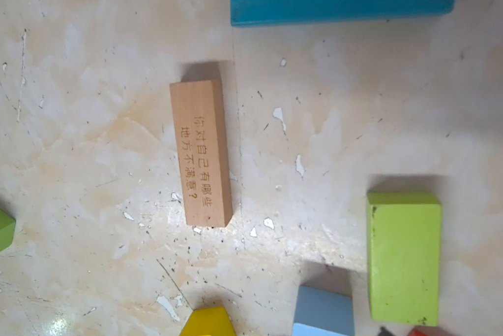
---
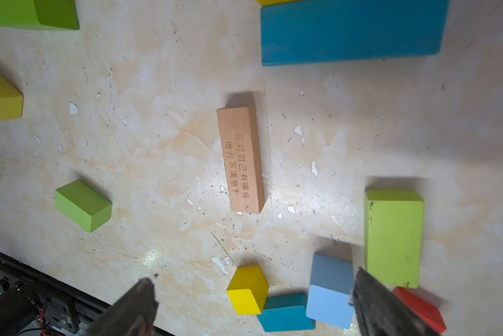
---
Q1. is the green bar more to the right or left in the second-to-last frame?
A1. Right.

